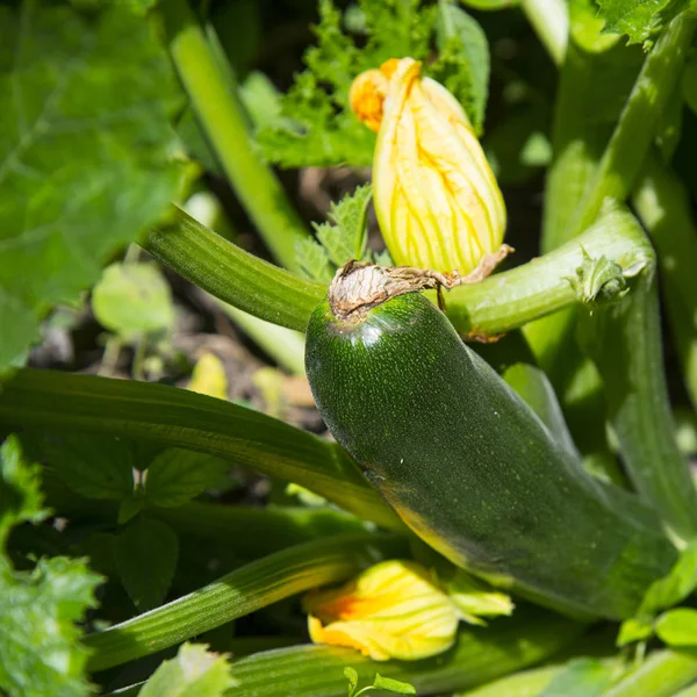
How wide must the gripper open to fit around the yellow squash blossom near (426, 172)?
The yellow squash blossom near (426, 172): about 4.9 cm.

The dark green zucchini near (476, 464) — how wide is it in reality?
My estimate is 7.0 cm.

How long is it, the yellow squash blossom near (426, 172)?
It's 9.5 cm long.

